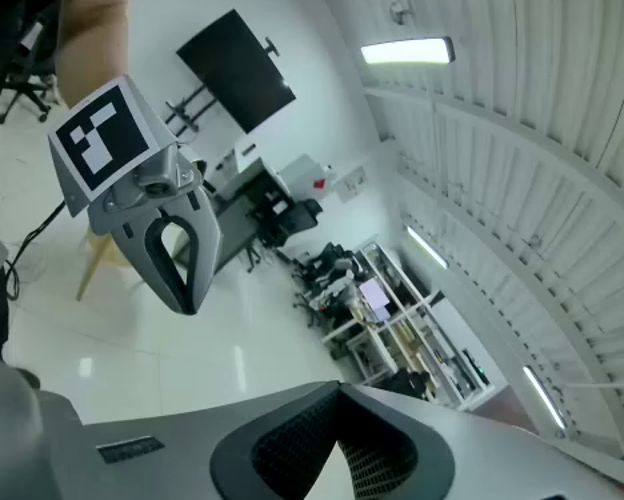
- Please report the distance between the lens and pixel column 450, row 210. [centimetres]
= 391.0
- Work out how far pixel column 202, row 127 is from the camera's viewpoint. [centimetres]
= 316.0
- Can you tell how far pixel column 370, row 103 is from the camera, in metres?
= 3.782
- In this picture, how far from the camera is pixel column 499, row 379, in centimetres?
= 346.7
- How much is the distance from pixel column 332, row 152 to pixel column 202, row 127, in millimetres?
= 2608
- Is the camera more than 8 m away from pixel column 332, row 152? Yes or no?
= no
